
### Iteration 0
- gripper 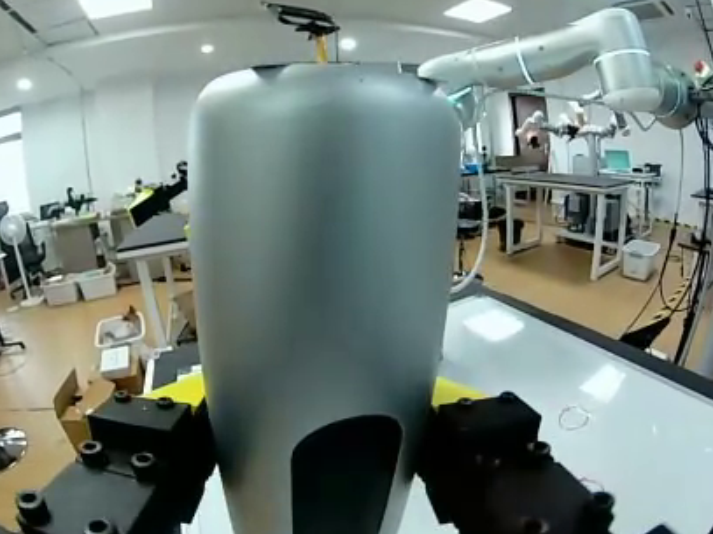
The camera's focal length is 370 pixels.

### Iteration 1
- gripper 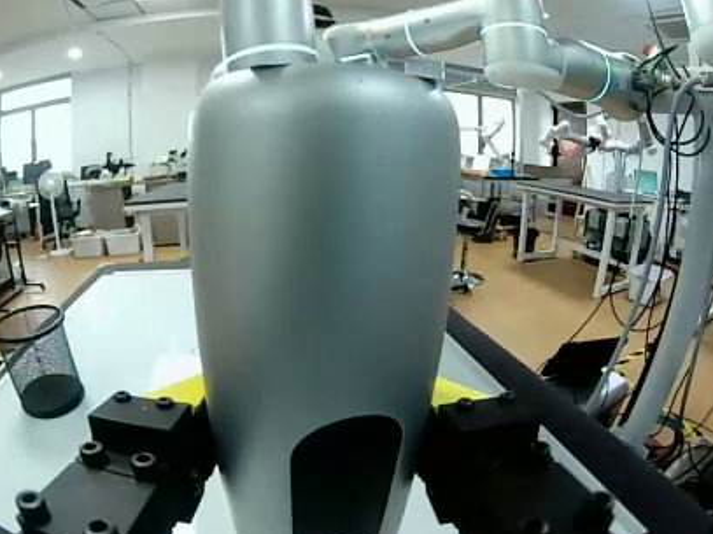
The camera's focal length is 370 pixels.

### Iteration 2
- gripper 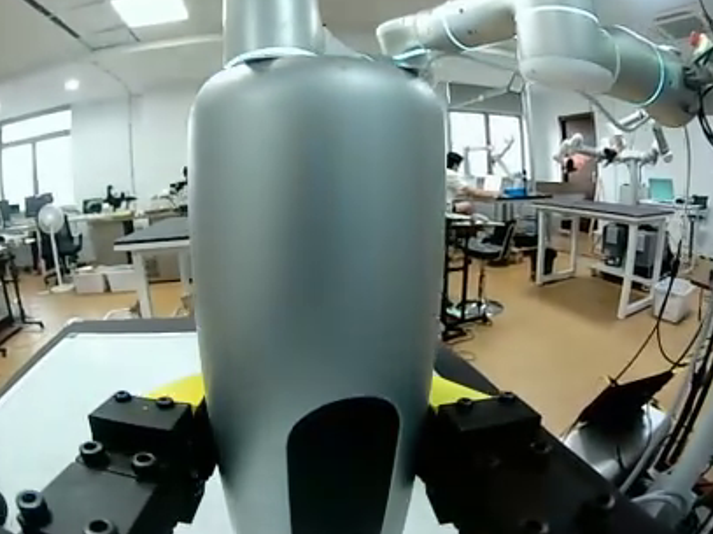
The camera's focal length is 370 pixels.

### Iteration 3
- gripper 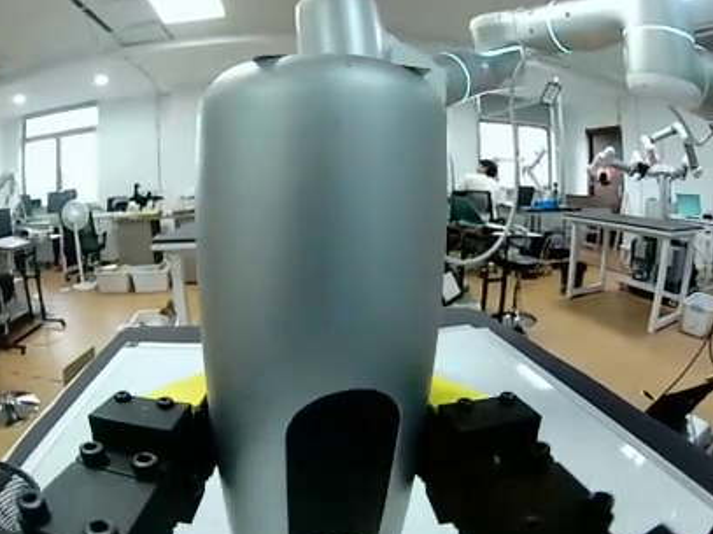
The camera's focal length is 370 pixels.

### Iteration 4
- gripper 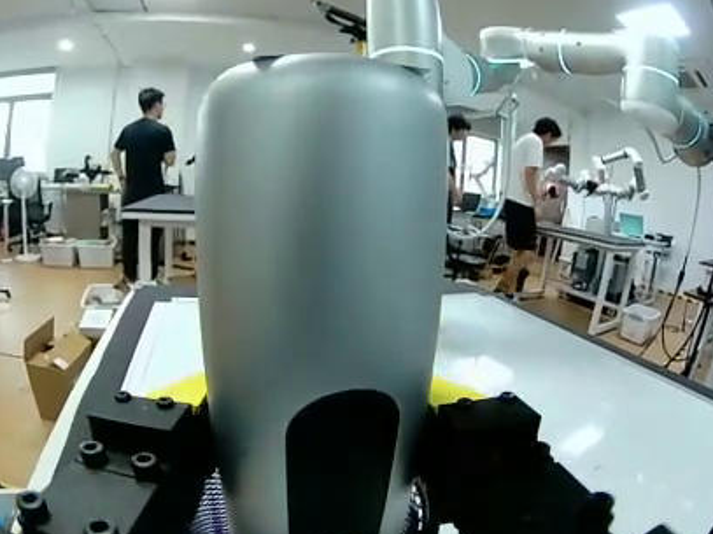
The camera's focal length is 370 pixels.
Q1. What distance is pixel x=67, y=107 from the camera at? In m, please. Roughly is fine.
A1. 3.6 metres.

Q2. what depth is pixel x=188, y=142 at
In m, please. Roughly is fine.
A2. 4.4 metres.

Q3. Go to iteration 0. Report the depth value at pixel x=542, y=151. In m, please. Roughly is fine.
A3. 5.5 metres.

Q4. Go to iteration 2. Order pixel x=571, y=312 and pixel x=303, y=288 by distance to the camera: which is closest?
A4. Pixel x=303, y=288.

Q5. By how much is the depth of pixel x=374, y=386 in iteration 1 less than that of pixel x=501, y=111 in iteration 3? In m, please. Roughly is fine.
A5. 4.9 metres.

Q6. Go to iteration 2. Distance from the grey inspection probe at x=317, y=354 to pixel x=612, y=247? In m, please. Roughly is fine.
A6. 3.9 metres.

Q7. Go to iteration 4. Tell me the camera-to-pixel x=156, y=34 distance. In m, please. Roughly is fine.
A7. 3.0 metres.

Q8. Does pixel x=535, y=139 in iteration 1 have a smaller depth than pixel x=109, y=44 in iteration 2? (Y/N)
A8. N.

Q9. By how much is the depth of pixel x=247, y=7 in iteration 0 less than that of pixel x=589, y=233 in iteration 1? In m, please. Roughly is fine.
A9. 0.5 metres.

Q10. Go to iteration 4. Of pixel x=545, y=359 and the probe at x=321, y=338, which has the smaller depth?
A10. The probe at x=321, y=338.

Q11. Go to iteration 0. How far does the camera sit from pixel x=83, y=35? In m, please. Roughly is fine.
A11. 2.3 metres.

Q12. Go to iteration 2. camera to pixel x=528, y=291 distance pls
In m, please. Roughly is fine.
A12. 3.0 metres.

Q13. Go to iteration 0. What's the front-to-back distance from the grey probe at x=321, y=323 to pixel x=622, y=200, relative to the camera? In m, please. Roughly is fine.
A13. 2.5 metres.

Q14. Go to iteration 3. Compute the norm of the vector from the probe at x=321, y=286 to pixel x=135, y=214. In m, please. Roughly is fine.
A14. 4.1 metres.

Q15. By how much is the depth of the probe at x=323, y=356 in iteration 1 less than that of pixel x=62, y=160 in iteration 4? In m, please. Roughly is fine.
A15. 3.7 metres.

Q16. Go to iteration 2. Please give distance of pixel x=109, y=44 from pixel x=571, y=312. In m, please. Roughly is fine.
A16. 4.9 metres.

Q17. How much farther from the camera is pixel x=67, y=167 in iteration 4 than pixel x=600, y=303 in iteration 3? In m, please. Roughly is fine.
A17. 1.1 metres.

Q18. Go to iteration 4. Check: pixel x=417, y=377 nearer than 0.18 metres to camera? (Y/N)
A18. Y.

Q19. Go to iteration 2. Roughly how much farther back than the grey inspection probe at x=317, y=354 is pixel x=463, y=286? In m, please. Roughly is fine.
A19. 2.4 metres.

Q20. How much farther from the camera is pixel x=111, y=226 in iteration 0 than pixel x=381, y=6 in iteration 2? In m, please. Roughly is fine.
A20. 0.5 metres.

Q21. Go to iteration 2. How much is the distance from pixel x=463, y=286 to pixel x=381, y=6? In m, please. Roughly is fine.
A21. 2.6 metres.

